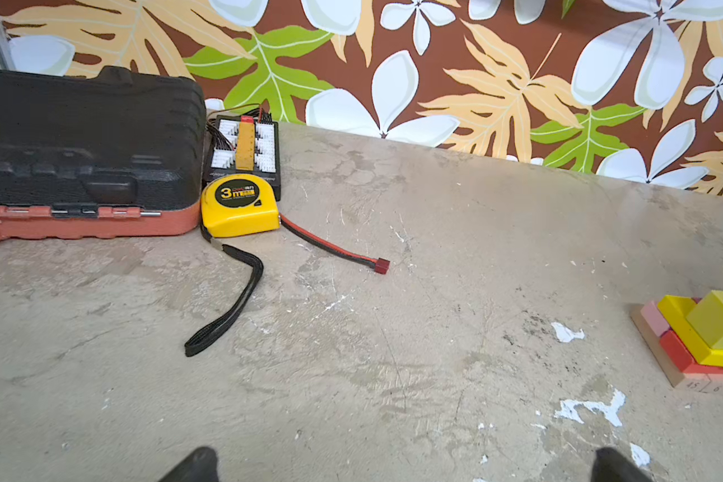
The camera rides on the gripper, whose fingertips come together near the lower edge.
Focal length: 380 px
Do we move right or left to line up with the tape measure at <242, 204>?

Pretty sure it's left.

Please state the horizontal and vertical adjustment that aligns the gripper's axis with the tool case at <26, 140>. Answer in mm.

Move the gripper 249mm left and 40mm up.

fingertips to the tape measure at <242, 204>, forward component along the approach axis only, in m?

0.235m forward.

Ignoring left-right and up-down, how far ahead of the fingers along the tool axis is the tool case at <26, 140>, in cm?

Approx. 19.9cm.

